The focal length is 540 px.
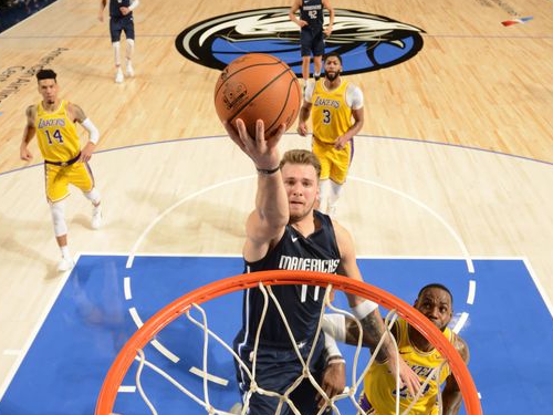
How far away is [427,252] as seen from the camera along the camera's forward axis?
547 centimetres

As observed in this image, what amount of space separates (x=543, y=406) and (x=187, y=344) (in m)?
2.83

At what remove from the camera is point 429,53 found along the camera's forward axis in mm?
11154

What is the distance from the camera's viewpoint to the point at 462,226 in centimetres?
585

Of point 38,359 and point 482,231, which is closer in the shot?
point 38,359

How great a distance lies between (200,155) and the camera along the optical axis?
24.3ft

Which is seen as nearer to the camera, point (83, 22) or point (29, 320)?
point (29, 320)

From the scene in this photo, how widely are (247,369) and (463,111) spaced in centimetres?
694

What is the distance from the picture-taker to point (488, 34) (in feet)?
40.2

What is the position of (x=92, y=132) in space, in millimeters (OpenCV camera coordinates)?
(-1781, -731, 5275)

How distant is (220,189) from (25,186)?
245cm

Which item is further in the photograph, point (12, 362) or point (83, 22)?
point (83, 22)

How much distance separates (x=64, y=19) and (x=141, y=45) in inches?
127

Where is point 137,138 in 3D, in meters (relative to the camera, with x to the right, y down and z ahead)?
(-2.02, -1.00, 7.89)

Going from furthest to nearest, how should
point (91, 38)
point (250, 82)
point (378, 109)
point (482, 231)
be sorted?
point (91, 38)
point (378, 109)
point (482, 231)
point (250, 82)

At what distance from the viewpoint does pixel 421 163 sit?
23.2ft

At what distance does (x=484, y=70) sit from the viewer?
33.7 ft

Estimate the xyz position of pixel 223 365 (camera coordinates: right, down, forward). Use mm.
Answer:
(-420, 1273, 4362)

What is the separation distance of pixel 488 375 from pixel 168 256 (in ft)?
10.5

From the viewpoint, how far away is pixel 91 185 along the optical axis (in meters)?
5.54

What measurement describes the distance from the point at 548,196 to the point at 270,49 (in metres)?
6.71

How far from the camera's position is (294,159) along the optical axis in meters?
2.89

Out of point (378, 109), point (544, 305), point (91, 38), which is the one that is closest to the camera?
point (544, 305)
